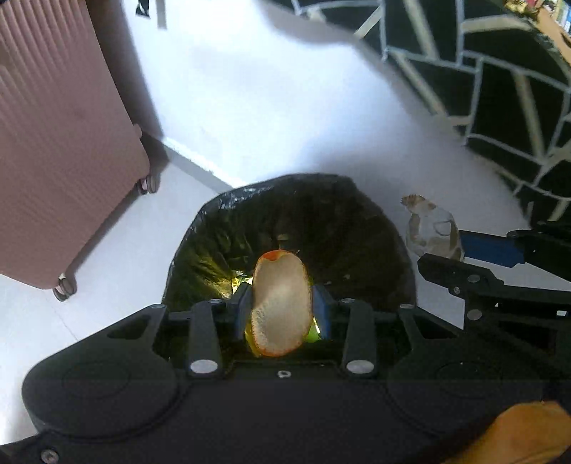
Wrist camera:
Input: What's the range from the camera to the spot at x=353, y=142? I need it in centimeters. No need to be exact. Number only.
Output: 34
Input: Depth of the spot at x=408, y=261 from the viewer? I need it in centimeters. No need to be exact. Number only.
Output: 31
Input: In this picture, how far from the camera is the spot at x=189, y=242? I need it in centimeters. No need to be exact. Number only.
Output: 27
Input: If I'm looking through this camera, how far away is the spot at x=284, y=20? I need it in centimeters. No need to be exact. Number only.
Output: 24
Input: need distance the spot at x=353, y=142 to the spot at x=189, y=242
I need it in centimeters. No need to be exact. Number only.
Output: 25
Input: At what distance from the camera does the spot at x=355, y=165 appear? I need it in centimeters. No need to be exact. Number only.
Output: 37
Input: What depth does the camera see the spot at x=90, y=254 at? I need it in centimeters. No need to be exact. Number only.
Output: 62
